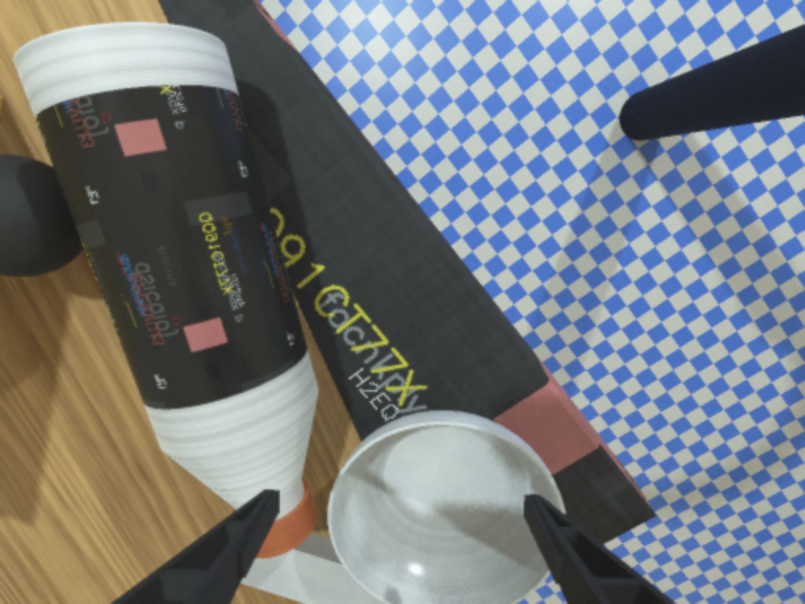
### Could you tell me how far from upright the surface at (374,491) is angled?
52°

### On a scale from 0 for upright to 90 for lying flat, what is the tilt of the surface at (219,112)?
18°

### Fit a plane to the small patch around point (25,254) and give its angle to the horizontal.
51°

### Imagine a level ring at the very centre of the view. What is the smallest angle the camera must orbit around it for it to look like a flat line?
74°

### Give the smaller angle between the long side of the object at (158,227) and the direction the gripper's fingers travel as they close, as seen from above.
78°

